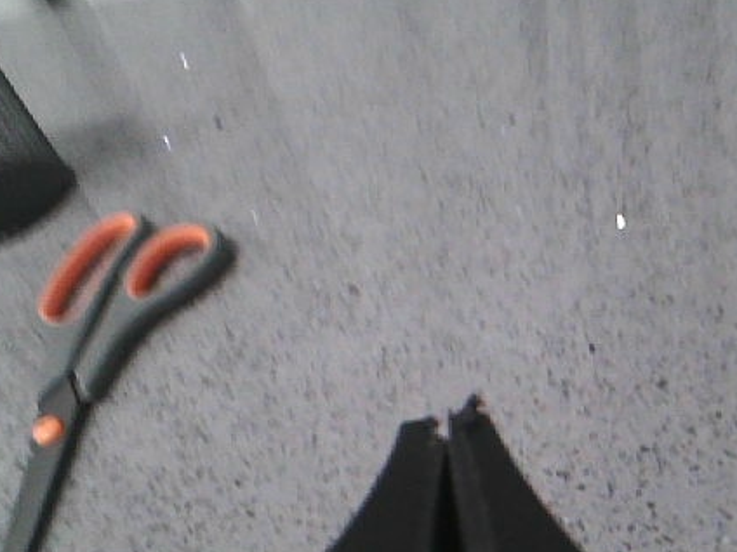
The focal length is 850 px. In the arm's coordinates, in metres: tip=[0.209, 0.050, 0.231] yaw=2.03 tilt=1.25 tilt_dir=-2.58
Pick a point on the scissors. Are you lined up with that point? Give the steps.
Scissors: pixel (103, 297)
Spot straight below the gripper: below the image
Gap right in the image ~ -0.178 m
Gap up in the image ~ 0.193 m
Image right, in the arm's axes = (cos(yaw), sin(yaw)) = (cos(2.03), sin(2.03)) = (-0.443, 0.896)
Image up, in the arm's axes = (-sin(yaw), cos(yaw)) = (-0.896, -0.443)
Move = gap right * image right + gap up * image up = -0.178 * (-0.443, 0.896) + 0.193 * (-0.896, -0.443) = (-0.094, -0.245) m
Target = tip + move = (0.209, 0.050) + (-0.094, -0.245) = (0.115, -0.195) m
Length of the move = sqrt((-0.094)**2 + (-0.245)**2) = 0.262 m
Lined up (within 0.02 m)? 0.262 >= 0.02, so no
